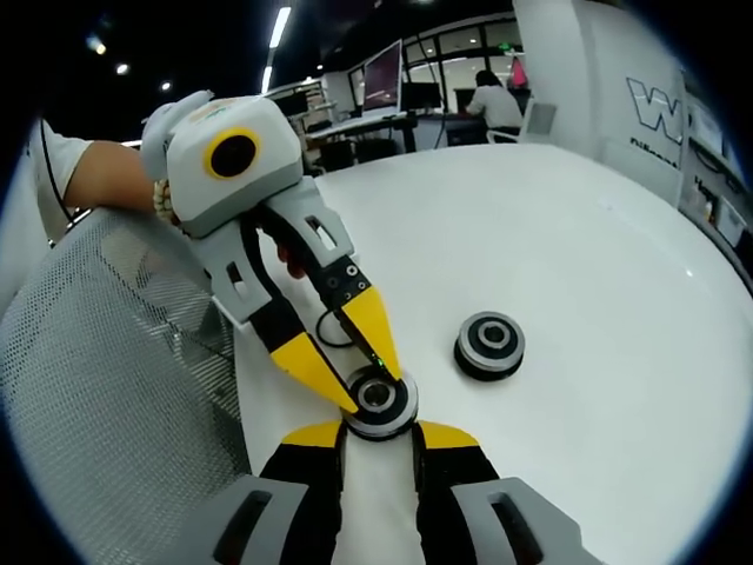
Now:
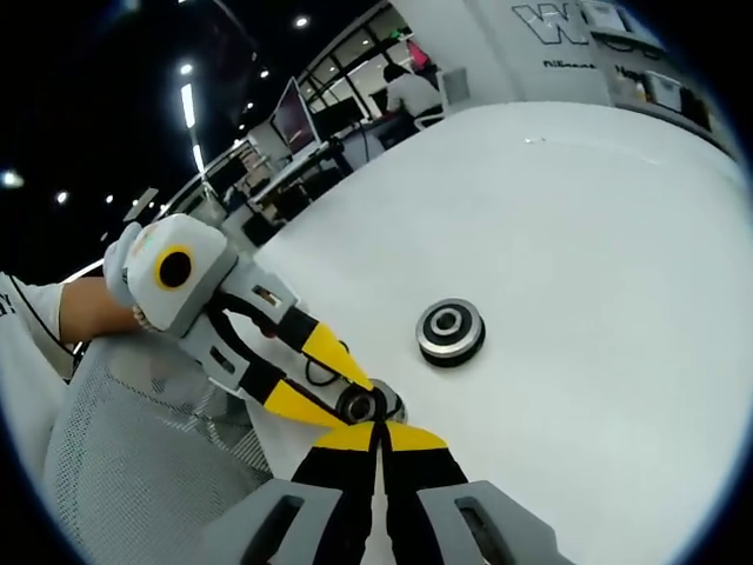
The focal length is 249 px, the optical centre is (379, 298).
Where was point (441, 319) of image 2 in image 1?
[490, 330]
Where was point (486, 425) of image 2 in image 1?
[497, 450]
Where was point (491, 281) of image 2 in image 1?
[536, 315]
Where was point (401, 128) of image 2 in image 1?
[472, 133]
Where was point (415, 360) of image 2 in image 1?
[446, 362]
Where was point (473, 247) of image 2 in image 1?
[527, 275]
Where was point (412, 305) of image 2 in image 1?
[456, 304]
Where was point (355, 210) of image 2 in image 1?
[415, 187]
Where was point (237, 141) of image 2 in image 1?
[309, 78]
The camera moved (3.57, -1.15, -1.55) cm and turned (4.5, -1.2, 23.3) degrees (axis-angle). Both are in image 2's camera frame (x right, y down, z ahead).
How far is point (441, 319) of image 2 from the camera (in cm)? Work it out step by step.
Match in image 1: (490, 330)
Lens distortion: too large to triangulate
Depth ≈ 15.1 cm
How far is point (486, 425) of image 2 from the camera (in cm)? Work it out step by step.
Match in image 1: (497, 450)
Lens distortion: too large to triangulate
Depth ≈ 11.2 cm
